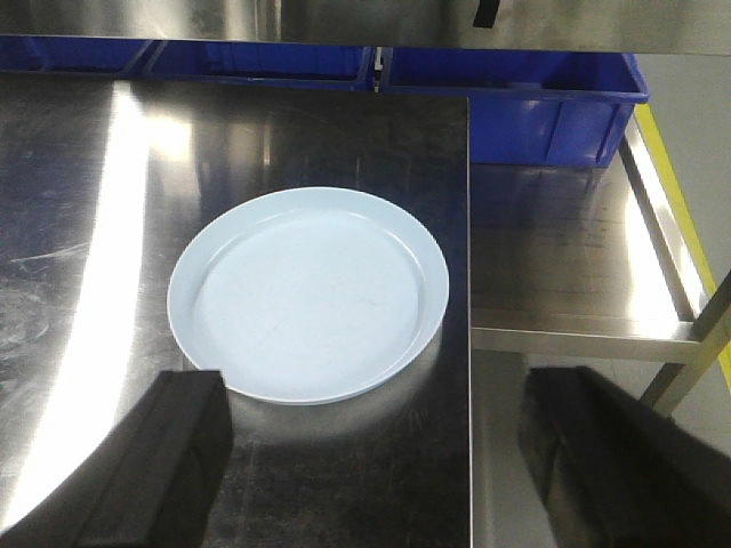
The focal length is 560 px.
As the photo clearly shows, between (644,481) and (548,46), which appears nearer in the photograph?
(644,481)

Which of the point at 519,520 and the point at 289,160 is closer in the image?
the point at 289,160

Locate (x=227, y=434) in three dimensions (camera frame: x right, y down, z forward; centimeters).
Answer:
(-2.5, 3.4, 10.7)

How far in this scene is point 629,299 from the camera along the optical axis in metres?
0.908

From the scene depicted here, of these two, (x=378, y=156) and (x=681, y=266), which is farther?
(x=681, y=266)

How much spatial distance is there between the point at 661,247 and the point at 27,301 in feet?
3.155

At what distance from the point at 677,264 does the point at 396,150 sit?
0.673 meters

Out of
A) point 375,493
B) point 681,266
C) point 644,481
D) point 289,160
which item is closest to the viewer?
point 644,481

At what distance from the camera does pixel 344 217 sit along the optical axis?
0.428 metres

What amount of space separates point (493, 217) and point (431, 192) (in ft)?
2.103

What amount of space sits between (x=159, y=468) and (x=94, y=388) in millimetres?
292

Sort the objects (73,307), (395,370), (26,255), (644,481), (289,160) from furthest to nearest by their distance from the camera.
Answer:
1. (289,160)
2. (26,255)
3. (73,307)
4. (395,370)
5. (644,481)

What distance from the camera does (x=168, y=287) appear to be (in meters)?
0.393

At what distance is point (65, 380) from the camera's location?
1.122 feet

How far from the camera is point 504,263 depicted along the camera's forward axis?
98.3 cm

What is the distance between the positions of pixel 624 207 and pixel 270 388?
0.934 meters

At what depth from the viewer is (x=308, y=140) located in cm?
51.0

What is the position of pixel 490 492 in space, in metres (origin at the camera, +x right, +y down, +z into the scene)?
(0.234, 0.440, 1.040)

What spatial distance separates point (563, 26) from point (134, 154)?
0.390 meters

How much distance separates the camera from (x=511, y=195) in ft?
3.647

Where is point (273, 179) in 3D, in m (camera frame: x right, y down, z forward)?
(-0.075, -0.062, 0.473)

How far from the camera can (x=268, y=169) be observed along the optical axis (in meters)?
0.482

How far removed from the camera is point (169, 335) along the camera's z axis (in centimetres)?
36.4
